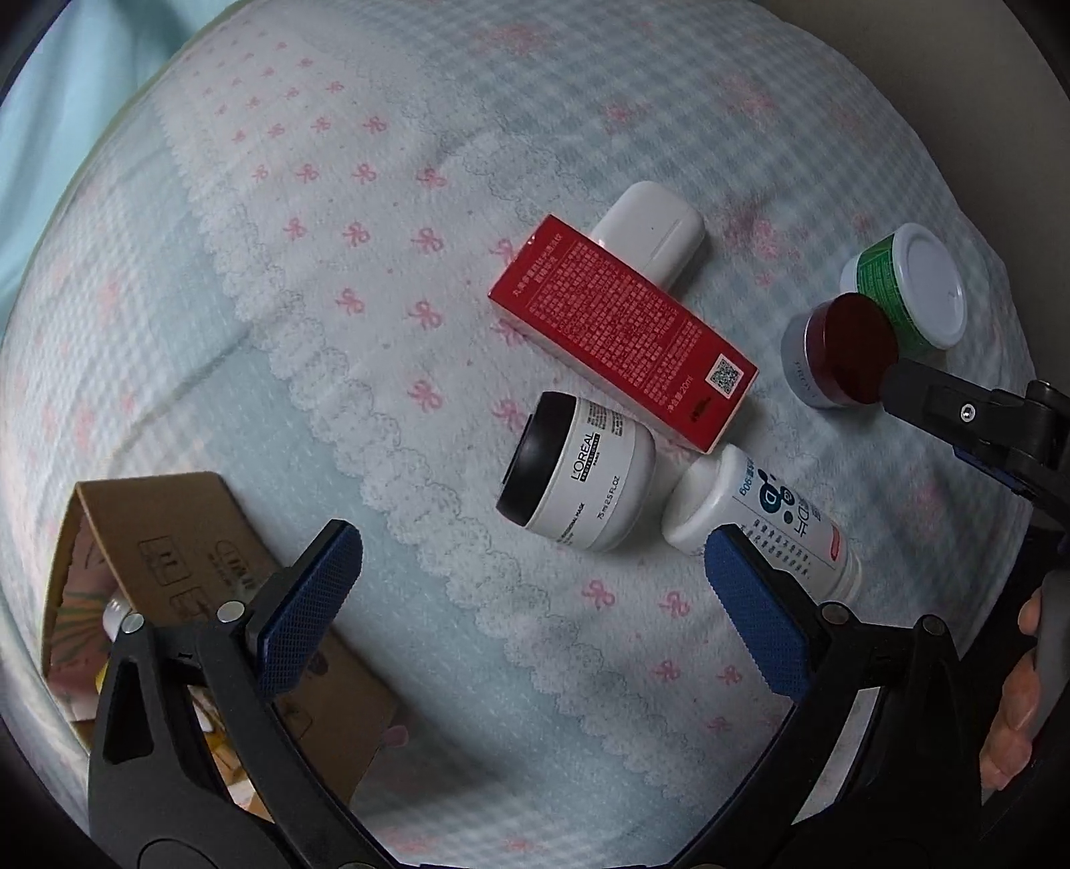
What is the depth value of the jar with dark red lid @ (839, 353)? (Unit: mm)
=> 144 millimeters
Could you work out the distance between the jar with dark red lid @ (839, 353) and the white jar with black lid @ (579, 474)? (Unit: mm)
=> 129 millimeters
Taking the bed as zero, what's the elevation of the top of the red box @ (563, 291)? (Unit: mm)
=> 38 millimeters
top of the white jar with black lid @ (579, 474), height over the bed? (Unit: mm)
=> 48 millimeters
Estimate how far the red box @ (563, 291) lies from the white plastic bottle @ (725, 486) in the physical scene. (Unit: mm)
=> 94 millimeters
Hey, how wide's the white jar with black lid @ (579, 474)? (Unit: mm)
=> 47 millimeters
